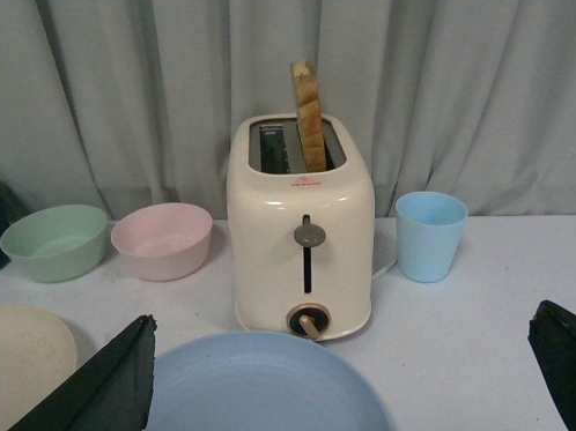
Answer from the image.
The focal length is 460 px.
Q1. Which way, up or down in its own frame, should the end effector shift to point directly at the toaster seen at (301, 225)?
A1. down

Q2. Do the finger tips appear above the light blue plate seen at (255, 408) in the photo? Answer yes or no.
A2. yes

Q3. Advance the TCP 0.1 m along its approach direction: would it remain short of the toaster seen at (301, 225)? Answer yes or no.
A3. yes

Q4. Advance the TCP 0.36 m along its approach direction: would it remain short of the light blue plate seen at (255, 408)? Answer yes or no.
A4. no

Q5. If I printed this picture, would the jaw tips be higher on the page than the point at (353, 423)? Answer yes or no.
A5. yes

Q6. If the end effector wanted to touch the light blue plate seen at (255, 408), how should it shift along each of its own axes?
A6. left by 0.035 m / down by 0.254 m / forward by 0.168 m

